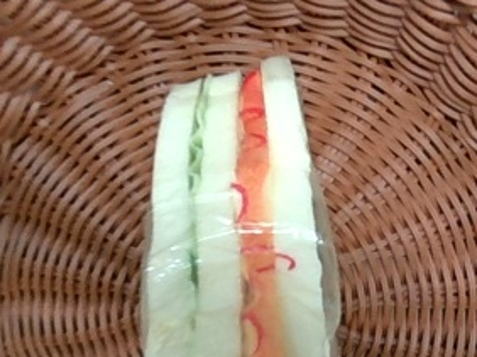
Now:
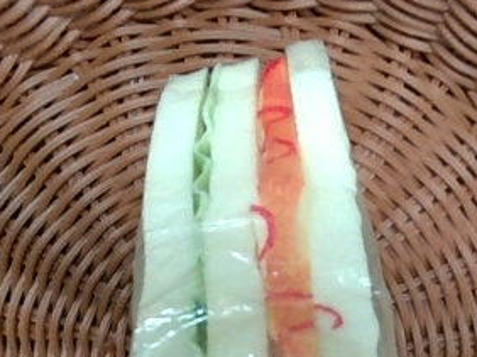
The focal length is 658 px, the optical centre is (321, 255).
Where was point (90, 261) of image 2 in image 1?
[123, 229]
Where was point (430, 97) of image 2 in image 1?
[392, 94]
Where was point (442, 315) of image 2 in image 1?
[405, 269]
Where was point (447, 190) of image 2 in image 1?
[407, 168]
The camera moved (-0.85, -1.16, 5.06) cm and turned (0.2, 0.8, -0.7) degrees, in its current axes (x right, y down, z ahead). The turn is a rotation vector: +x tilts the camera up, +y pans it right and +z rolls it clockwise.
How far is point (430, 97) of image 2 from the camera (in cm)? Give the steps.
Same point in image 1: (392, 94)
Lens distortion: small
Without the rotation = (392, 94) rotated by (-0.2, -0.8, 0.7) degrees = (385, 97)
Disparity in x = 385 - 430 = -45 px
Pixels from centre = 385 - 321 = 64 px
Depth = (focal length × move right - pixels from centre × move ahead) / disparity = (658 × (-0.85) - 64 × 5.06) / (-45) = (-559.3 - 323.84) / (-45) = -883.14 / (-45) = 19.6 cm
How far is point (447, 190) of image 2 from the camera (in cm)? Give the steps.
Same point in image 1: (407, 168)
Lens distortion: small
Without the rotation = (407, 168) rotated by (-0.2, -0.8, 0.7) degrees = (399, 171)
Disparity in x = 399 - 447 = -48 px
Pixels from centre = 399 - 321 = 78 px
Depth = (focal length × move right - pixels from centre × move ahead) / disparity = (658 × (-0.85) - 78 × 5.06) / (-48) = (-559.3 - 394.68) / (-48) = -953.98 / (-48) = 19.9 cm
